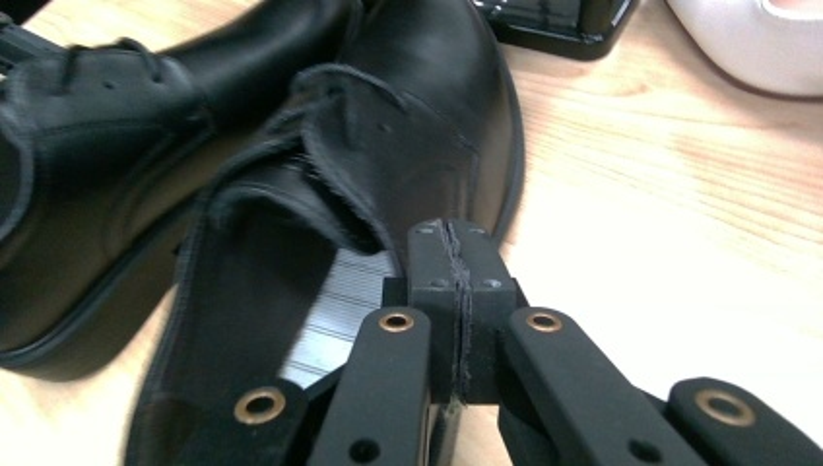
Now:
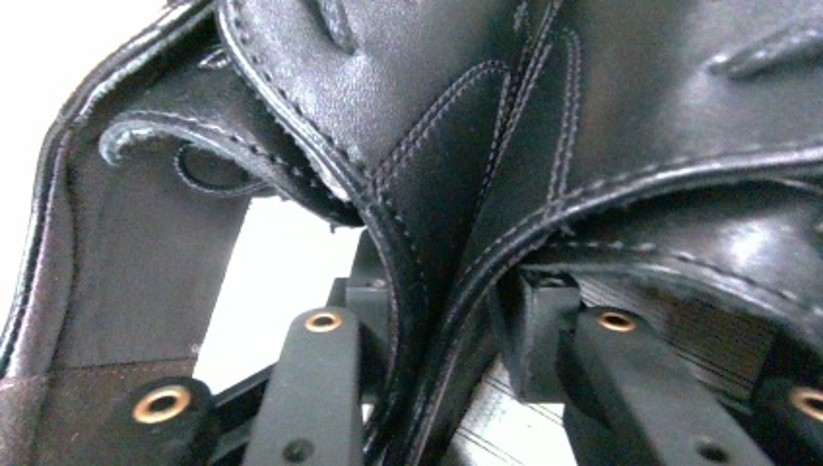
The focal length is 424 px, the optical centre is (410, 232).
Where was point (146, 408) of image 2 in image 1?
on the gripper
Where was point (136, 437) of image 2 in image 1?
on the gripper
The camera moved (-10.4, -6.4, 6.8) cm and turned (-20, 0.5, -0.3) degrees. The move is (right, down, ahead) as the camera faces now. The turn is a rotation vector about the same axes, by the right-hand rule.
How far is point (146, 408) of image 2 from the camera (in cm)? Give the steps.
Match in image 1: it moves with the camera, so can't triangulate
Depth ≈ 5.8 cm
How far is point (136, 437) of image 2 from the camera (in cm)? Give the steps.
Match in image 1: it moves with the camera, so can't triangulate
Depth ≈ 5.3 cm
